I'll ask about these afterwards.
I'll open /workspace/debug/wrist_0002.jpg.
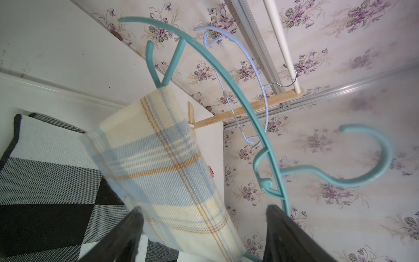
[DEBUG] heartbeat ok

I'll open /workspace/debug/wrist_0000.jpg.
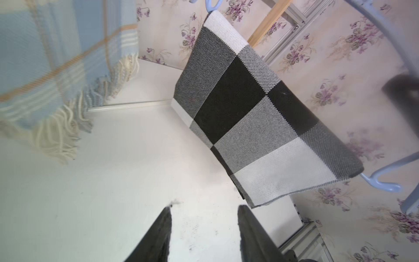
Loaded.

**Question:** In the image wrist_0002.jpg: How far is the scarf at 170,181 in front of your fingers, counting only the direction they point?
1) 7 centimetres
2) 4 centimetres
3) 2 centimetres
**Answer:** 1) 7 centimetres

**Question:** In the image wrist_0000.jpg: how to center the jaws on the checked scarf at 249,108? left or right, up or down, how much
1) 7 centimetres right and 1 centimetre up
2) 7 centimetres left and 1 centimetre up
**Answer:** 1) 7 centimetres right and 1 centimetre up

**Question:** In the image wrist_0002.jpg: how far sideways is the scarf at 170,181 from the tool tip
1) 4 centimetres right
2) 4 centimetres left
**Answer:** 2) 4 centimetres left

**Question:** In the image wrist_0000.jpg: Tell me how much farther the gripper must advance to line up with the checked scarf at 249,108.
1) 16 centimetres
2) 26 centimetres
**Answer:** 1) 16 centimetres

